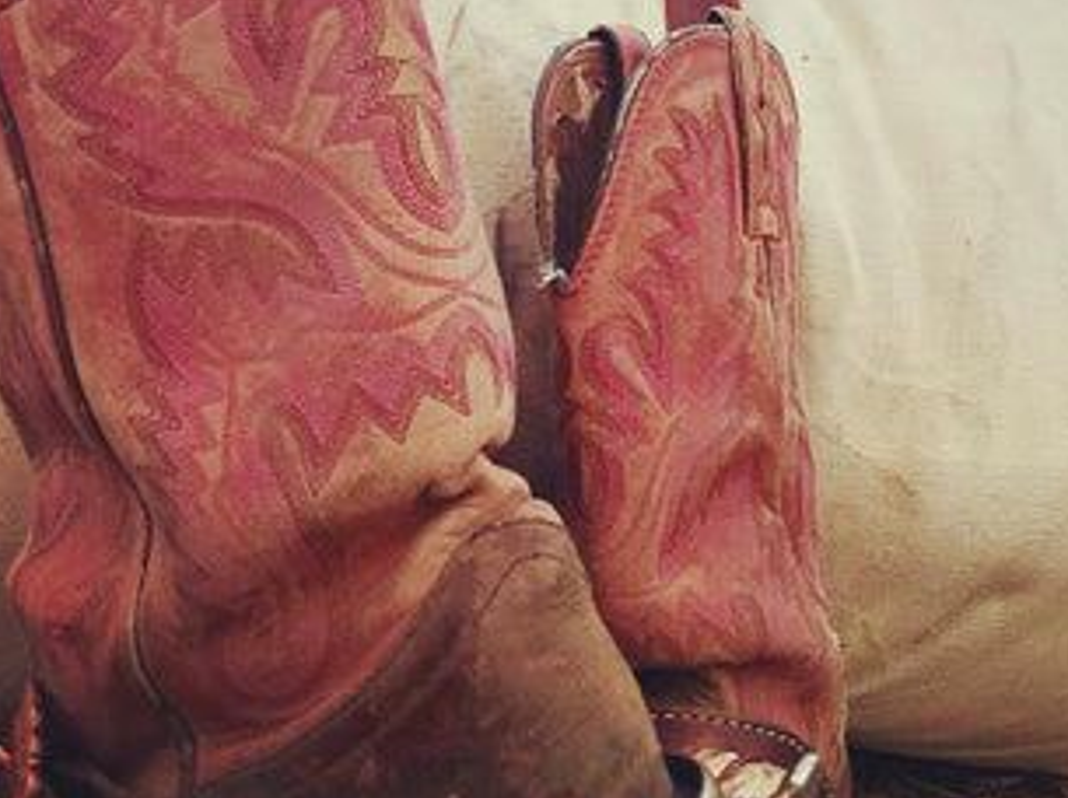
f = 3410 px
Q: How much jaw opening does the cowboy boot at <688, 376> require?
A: Maybe 0.3ft.
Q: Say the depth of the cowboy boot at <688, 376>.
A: Maybe 4.4ft.
